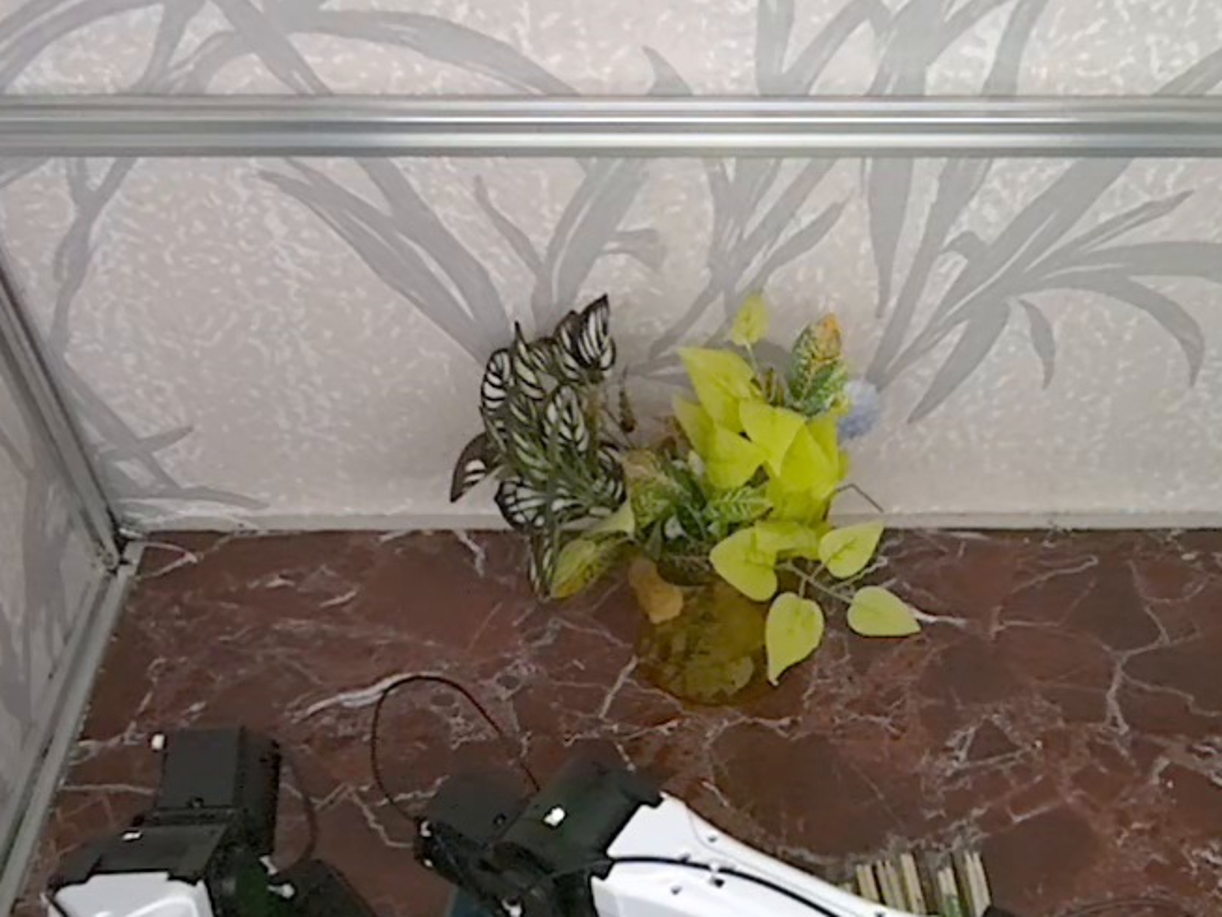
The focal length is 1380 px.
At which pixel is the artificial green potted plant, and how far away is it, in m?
(719, 519), 0.929 m
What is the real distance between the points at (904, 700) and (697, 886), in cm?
47.9
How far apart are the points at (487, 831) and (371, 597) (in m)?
0.47
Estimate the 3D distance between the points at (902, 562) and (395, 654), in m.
0.44
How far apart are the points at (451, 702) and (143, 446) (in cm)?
36.9
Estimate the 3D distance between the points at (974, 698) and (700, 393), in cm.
34.9
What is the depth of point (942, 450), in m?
1.22
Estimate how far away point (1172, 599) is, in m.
1.18
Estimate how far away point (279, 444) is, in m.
1.21
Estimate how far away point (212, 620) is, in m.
1.17
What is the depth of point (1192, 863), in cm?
101.7
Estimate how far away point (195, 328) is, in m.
1.11
